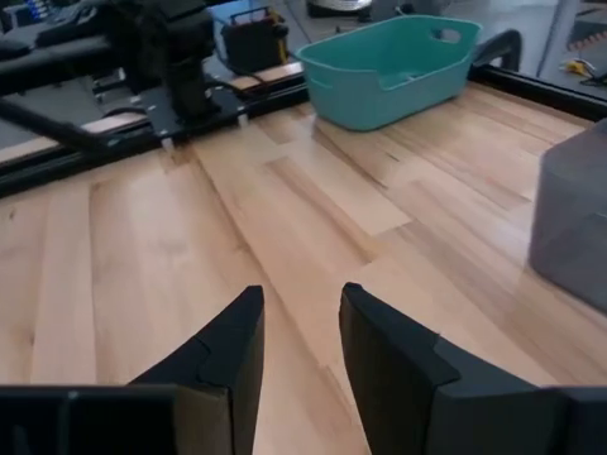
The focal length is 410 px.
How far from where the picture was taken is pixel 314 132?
519 millimetres

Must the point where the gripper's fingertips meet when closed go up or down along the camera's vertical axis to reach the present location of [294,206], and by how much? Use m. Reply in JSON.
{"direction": "up", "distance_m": 0.039}

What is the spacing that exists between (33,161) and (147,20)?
0.782 feet

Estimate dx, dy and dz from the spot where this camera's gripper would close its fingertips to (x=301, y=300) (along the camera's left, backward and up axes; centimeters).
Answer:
(0.3, -19.2, -3.4)

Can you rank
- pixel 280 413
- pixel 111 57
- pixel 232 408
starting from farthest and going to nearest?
pixel 111 57 → pixel 280 413 → pixel 232 408

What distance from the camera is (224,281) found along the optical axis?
32.5cm

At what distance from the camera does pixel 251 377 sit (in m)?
0.07

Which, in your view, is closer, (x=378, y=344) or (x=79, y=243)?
(x=378, y=344)

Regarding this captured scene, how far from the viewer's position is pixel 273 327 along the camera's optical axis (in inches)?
11.17

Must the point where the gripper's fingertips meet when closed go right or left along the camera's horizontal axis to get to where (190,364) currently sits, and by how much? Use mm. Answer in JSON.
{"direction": "left", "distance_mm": 19}

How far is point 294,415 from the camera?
233 mm

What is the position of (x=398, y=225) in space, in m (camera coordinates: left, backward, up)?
(-0.080, -0.358, 0.001)

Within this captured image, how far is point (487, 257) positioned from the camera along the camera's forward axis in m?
0.32

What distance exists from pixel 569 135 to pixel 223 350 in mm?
483

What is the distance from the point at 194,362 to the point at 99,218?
41.2 cm

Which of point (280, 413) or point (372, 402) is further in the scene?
point (280, 413)

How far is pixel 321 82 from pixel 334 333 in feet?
1.06

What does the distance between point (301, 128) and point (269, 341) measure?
1.076 feet

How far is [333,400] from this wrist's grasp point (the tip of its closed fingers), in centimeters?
15.4

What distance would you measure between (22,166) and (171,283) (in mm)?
343

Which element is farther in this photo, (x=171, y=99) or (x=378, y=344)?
(x=171, y=99)

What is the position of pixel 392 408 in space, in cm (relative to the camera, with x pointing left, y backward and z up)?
(-1.6, -7.5, -3.3)

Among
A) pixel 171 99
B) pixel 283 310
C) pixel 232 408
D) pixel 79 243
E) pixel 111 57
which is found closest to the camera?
pixel 232 408

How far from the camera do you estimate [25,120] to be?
45.2 centimetres

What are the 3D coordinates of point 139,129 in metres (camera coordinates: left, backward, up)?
(0.220, -0.533, 0.131)

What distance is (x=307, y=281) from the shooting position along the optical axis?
31.6cm

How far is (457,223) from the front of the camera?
0.35 m
